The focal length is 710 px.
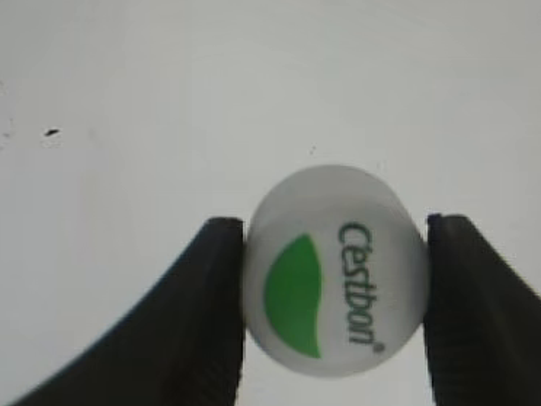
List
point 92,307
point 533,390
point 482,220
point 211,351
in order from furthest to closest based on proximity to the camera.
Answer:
1. point 92,307
2. point 482,220
3. point 211,351
4. point 533,390

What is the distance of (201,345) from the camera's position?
0.290 feet

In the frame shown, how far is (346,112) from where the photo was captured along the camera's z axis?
0.221 m

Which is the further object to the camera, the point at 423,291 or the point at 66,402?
the point at 423,291

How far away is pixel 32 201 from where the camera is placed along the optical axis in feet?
0.820

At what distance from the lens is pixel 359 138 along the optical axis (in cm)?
22.5

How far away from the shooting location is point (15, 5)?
21.9 cm

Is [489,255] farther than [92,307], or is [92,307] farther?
[92,307]

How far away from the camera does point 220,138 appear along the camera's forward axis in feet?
0.759

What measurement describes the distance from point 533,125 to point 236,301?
14.2 cm

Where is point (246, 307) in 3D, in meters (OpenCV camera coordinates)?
(-0.004, 0.016, 0.116)

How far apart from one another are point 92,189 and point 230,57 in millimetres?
67

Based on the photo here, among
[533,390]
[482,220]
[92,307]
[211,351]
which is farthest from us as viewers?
[92,307]

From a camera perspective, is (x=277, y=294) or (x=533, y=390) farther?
(x=277, y=294)

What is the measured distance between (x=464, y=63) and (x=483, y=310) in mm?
138

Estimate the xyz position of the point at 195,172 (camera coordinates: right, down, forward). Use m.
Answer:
(-0.024, -0.010, 0.238)

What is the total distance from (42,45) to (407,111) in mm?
114

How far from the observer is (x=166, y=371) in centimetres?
7.9

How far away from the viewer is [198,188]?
0.789 ft

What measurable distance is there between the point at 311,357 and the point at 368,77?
0.119 metres

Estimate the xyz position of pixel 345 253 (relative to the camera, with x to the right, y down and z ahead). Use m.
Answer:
(0.012, 0.008, 0.112)

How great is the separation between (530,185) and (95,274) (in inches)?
5.95

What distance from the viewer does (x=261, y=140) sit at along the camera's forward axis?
0.230 metres
